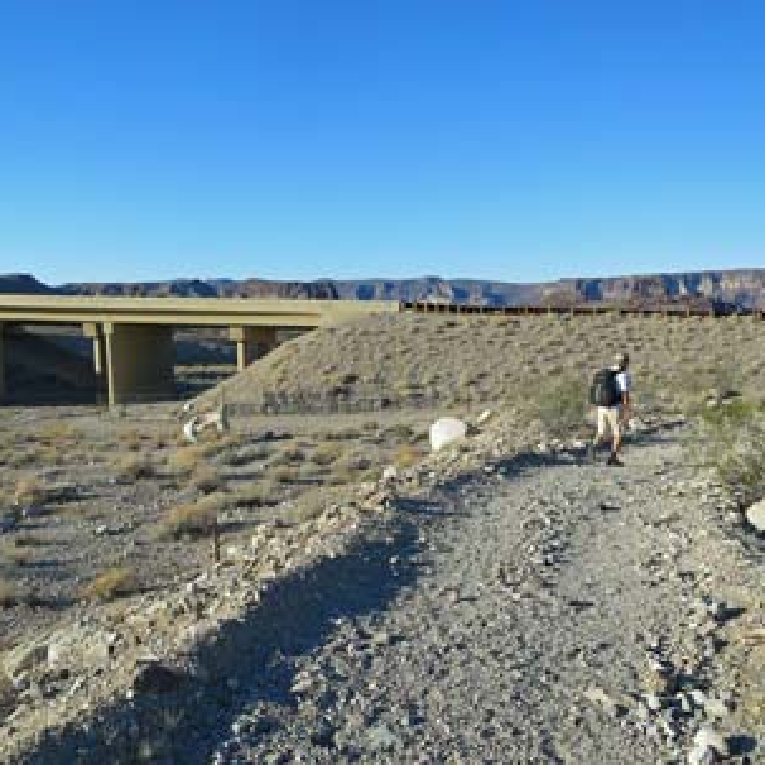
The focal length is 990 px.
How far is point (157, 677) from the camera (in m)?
6.152
